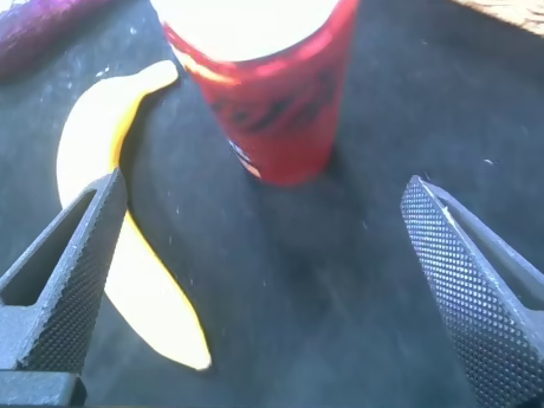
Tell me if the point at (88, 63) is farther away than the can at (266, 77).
Yes.
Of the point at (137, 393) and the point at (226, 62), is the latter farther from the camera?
No.
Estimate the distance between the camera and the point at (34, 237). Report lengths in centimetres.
About 24.1 cm.
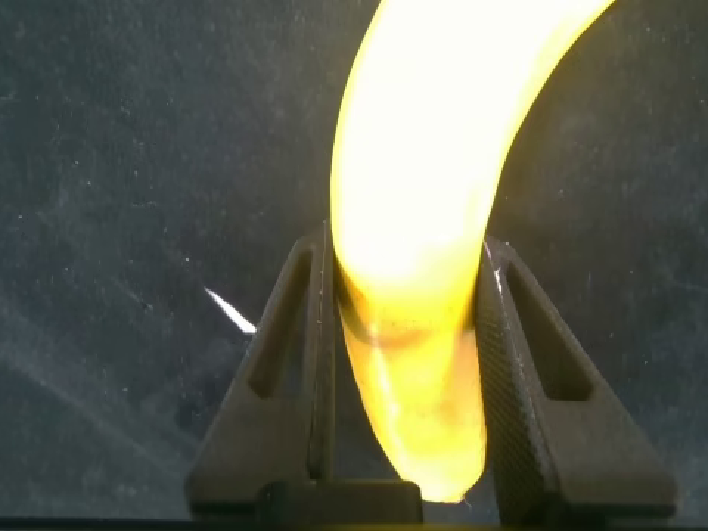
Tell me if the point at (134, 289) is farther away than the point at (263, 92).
Yes.
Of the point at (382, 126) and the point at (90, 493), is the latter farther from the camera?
Yes.
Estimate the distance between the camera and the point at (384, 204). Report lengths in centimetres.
About 10.0 cm.
